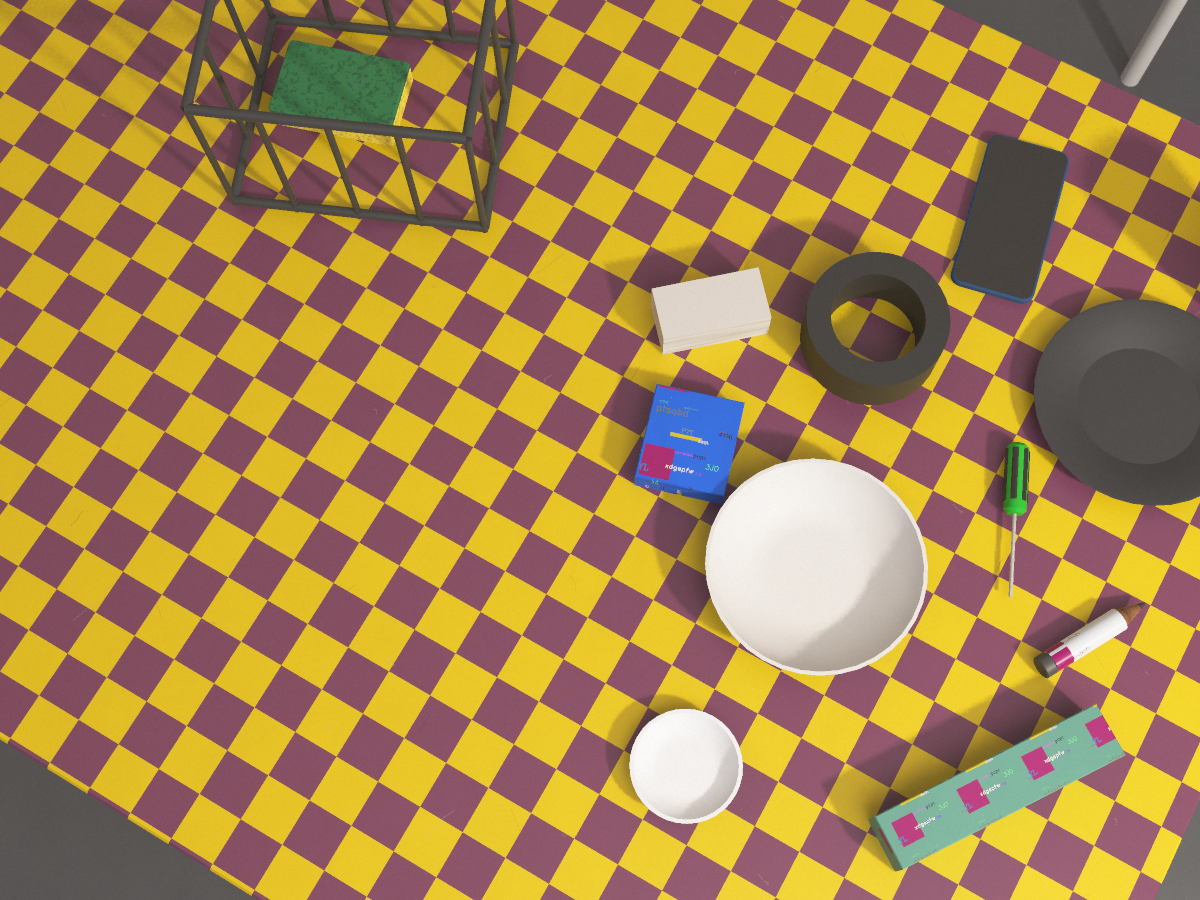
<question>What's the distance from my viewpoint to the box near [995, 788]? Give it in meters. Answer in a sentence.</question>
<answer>Along the camera's viewing axis, the box near [995, 788] is 1.15 m out.</answer>
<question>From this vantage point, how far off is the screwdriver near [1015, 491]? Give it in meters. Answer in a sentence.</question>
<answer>The screwdriver near [1015, 491] lies at roughly 1.24 m from the camera.</answer>
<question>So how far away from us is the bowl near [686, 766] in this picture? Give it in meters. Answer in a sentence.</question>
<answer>The distance between the lens and the bowl near [686, 766] is 1.19 m.</answer>
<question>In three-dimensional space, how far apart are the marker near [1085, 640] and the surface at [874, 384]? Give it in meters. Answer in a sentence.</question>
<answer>The straight-line distance between the marker near [1085, 640] and the surface at [874, 384] is 0.26 m.</answer>
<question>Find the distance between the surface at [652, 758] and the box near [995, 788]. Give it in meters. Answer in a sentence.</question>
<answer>The straight-line distance between the surface at [652, 758] and the box near [995, 788] is 0.26 m.</answer>
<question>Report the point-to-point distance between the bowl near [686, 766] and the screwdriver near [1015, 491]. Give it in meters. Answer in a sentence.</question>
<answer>The distance from the bowl near [686, 766] to the screwdriver near [1015, 491] is 0.34 m.</answer>
